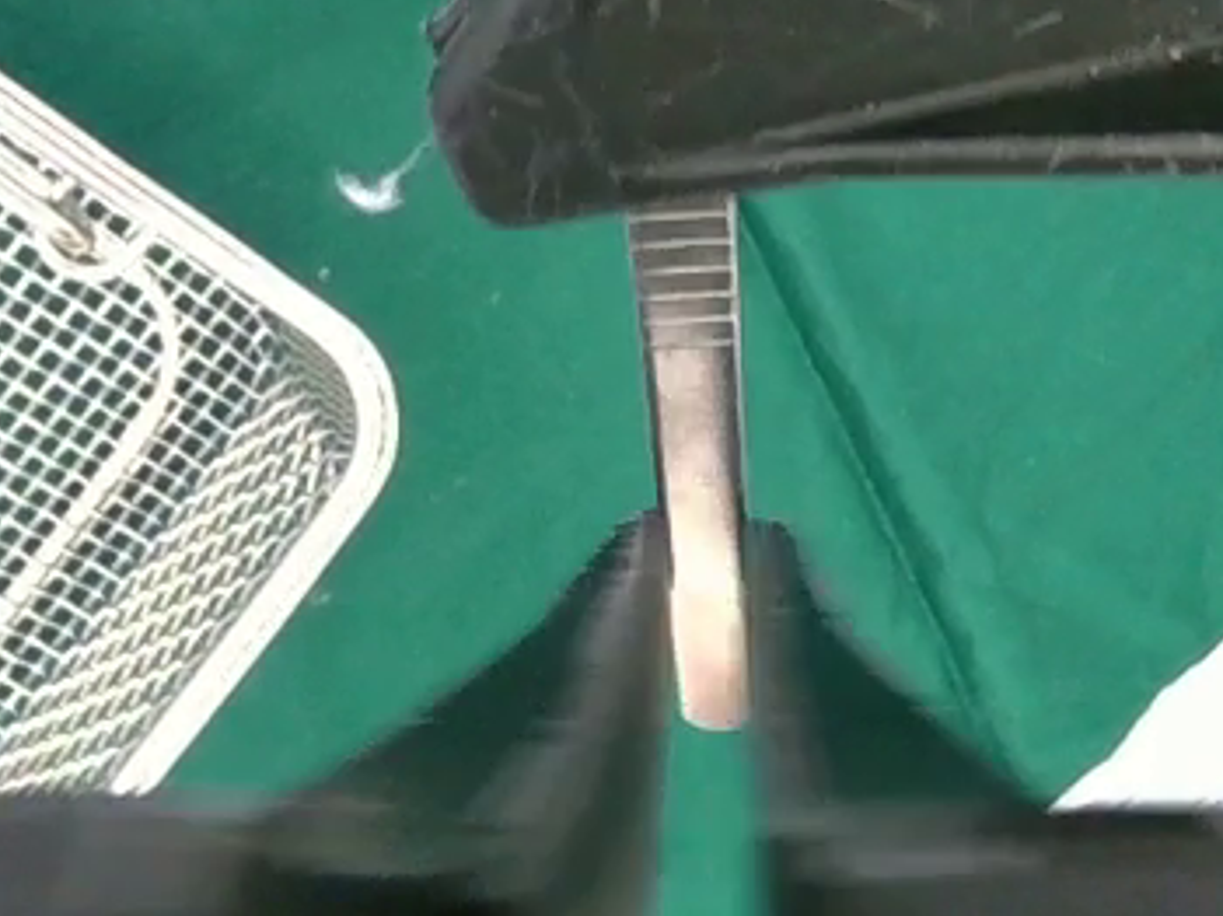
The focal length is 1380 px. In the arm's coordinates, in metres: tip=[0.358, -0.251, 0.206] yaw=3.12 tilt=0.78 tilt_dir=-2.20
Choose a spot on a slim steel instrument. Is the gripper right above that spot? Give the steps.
Slim steel instrument: at (690, 407)
Going straight down, the gripper lands at: (340, 267)
Error right in the image ≈ -0.011 m (measured parallel to the ground, though from here the point appears right of the landing spot)
Error up in the image ≈ 0.022 m (measured parallel to the ground, though from here the point appears below the landing spot)
Image right, in the arm's axes = (cos(yaw), sin(yaw)) = (cos(3.12), sin(3.12)) = (-1.000, 0.022)
Image up, in the arm's axes = (-sin(yaw), cos(yaw)) = (-0.022, -1.000)
Move = error right × image right + error up × image up = -0.011 × (-1.000, 0.022) + 0.022 × (-0.022, -1.000) = (0.011, -0.022) m
Goal = tip + move = (0.358, -0.251) + (0.011, -0.022) = (0.369, -0.273) m
Distance to move = √(0.011² + (-0.022)²) = 0.025 m
Lined up (within 0.02 m)? 0.025 ≥ 0.02, so no
